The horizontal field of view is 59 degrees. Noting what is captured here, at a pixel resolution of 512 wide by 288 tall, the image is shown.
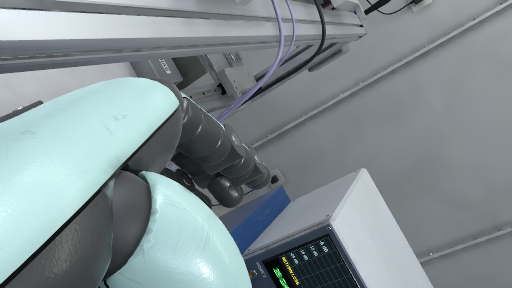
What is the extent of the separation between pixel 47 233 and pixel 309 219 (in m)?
0.753

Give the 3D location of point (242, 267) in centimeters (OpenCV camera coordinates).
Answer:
(-0.3, 2.8, 10.2)

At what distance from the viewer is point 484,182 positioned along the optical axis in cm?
196.9

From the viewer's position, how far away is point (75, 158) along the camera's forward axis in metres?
0.079

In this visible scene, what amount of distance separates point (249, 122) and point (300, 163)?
0.337 meters

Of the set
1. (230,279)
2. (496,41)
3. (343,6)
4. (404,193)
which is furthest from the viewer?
(404,193)

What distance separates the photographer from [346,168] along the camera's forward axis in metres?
2.193

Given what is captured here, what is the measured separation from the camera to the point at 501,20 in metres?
1.810

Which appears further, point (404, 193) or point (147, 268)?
point (404, 193)

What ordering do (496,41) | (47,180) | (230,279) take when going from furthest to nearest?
(496,41) > (230,279) > (47,180)

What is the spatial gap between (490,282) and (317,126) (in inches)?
41.54

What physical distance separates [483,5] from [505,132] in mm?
530

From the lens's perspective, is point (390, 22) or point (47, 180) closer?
point (47, 180)

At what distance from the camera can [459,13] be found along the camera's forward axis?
186.1 cm

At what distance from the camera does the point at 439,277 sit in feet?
7.013

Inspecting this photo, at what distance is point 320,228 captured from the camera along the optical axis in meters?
0.718

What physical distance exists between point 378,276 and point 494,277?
159.1cm

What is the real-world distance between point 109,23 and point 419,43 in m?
1.852

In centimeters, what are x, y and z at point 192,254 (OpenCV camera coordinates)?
(-1.3, 2.2, 9.0)

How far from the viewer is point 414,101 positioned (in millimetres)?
2005

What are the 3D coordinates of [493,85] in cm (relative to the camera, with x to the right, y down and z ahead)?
(98.1, -24.2, 187.2)

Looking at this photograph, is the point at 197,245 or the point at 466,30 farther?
the point at 466,30

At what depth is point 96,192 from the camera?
0.079 meters
